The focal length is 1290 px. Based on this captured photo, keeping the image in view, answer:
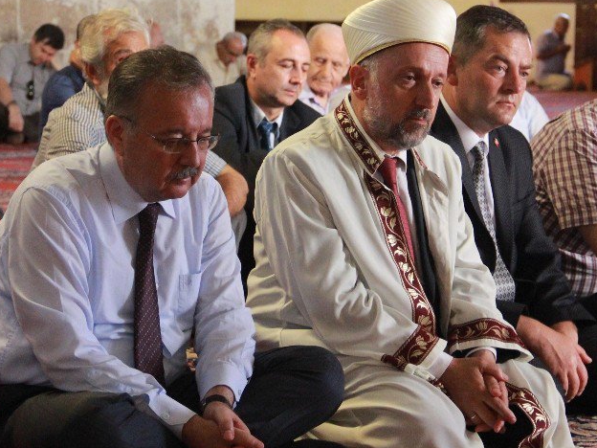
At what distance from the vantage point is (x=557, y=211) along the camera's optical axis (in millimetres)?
4386

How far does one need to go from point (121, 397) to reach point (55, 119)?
200 cm

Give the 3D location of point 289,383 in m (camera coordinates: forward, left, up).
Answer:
(3.02, 0.02, -0.37)

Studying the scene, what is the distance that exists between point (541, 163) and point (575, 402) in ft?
2.82

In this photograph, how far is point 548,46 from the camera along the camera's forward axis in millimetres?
18499

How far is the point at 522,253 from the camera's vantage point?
13.2 feet

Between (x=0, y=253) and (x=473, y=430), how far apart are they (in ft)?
4.05

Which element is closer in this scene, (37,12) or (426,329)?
(426,329)

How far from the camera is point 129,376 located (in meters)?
2.79

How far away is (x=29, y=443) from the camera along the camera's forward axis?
2.74 m

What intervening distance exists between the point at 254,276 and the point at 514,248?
0.90m

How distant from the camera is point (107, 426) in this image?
8.80 ft

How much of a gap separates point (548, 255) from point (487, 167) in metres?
0.34

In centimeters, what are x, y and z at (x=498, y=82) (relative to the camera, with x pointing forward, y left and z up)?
(385, -59, 42)

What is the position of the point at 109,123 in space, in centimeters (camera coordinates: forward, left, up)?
(286, 42, 22)

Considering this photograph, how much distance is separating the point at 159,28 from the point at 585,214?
23.7ft

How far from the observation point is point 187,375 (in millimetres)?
3062

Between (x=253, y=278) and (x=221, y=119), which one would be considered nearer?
(x=253, y=278)

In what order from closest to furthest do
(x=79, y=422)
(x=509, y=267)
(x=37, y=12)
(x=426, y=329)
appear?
(x=79, y=422) < (x=426, y=329) < (x=509, y=267) < (x=37, y=12)

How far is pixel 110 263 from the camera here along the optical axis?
288cm

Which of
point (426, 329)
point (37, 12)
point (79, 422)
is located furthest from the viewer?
point (37, 12)

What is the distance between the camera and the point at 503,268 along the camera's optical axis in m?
3.96

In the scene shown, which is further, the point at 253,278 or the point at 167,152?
the point at 253,278
